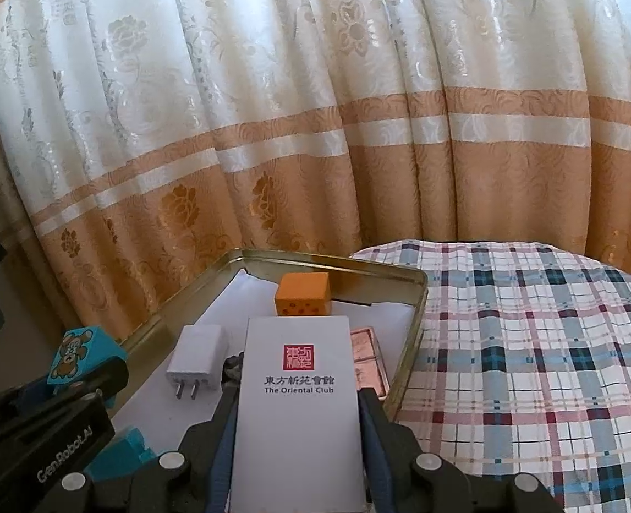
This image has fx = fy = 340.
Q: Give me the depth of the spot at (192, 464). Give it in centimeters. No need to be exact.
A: Approximately 7 cm.
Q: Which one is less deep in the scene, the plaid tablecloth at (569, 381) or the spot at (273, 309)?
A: The plaid tablecloth at (569, 381).
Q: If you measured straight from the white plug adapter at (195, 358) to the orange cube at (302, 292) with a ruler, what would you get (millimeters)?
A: Approximately 99 mm.
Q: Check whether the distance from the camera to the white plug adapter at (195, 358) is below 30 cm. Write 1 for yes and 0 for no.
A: 1
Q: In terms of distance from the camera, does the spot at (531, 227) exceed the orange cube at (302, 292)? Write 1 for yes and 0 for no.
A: 1
